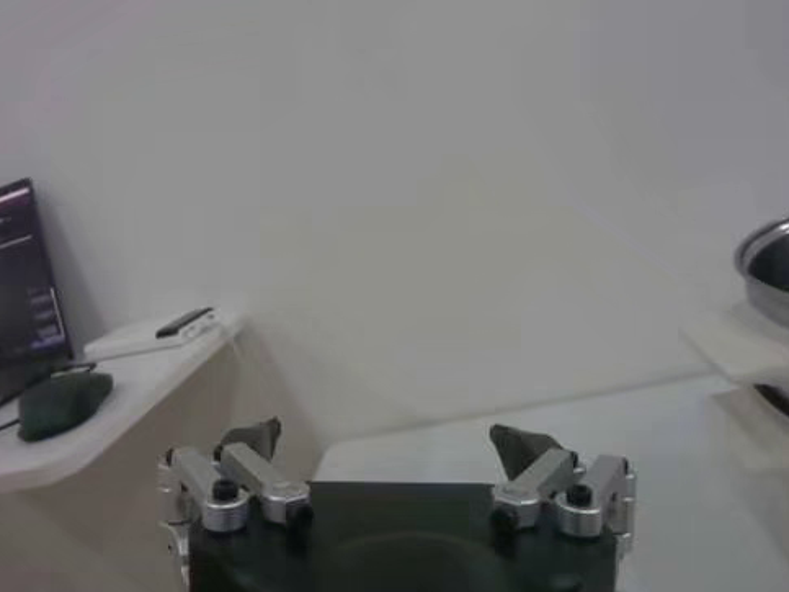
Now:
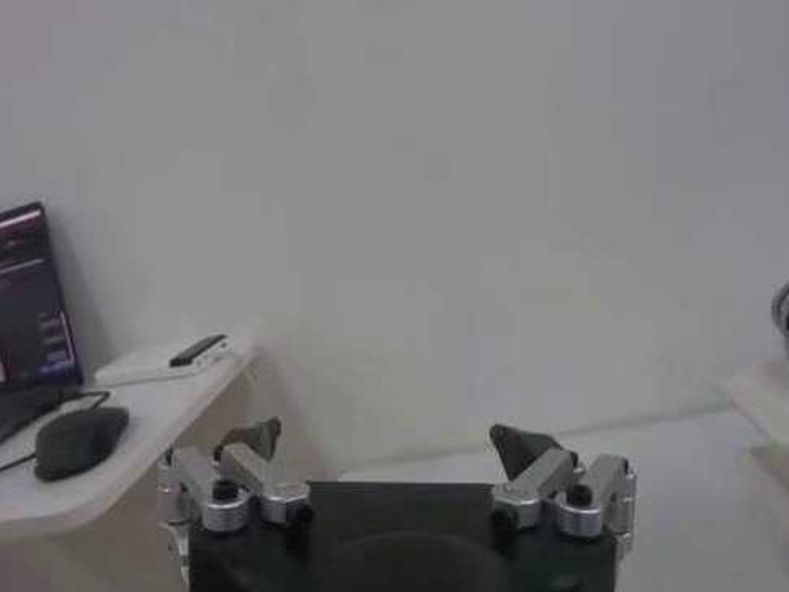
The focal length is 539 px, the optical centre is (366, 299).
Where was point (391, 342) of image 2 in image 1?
[375, 312]
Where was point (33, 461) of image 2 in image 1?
[17, 425]
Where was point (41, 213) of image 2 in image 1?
[29, 190]
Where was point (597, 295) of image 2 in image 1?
[578, 260]
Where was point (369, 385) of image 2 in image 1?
[355, 355]
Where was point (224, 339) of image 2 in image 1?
[211, 311]
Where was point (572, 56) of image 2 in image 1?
[549, 19]
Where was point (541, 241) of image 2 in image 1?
[522, 207]
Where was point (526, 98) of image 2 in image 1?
[504, 63]
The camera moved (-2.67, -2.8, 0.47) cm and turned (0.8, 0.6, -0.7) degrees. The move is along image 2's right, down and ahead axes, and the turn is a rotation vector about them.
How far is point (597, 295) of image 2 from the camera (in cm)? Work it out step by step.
Same point in image 1: (578, 260)
Lens distortion: small
Without the rotation = (578, 260) rotated by (-0.8, -0.6, 0.7) degrees = (572, 270)
Disparity in x = 572 - 597 = -25 px
Pixels from centre = 572 - 366 = 206 px
Depth = (focal length * move right - pixels from centre * move ahead) / disparity = (539 * (-2.67) - 206 * 0.47) / (-25) = (-1439.13 - 96.82) / (-25) = -1535.95 / (-25) = 61.4 cm
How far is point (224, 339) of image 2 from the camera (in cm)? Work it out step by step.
Same point in image 1: (211, 311)
Lens distortion: small
Without the rotation = (211, 311) rotated by (-0.8, -0.6, 0.7) degrees = (205, 317)
Disparity in y = 317 - 339 = -22 px
Pixels from centre = 317 - 299 = 18 px
Depth = (focal length * move down - pixels from centre * move ahead) / disparity = (539 * (-2.8) - 18 * 0.47) / (-22) = (-1509.2 - 8.46) / (-22) = -1517.66 / (-22) = 69.0 cm
